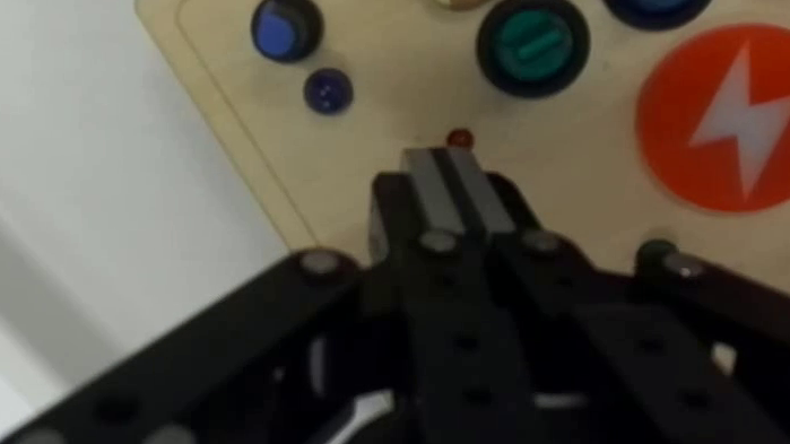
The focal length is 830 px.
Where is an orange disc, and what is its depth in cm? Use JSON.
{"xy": [786, 141], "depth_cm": 16.6}
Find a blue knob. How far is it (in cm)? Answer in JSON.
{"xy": [277, 32], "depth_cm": 16.5}
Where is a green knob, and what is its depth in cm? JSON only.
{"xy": [532, 42], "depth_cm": 15.5}
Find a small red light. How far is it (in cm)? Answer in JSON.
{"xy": [461, 136], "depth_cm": 17.7}
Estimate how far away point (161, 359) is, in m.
0.101
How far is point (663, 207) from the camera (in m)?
0.174
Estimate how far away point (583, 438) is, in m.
0.092
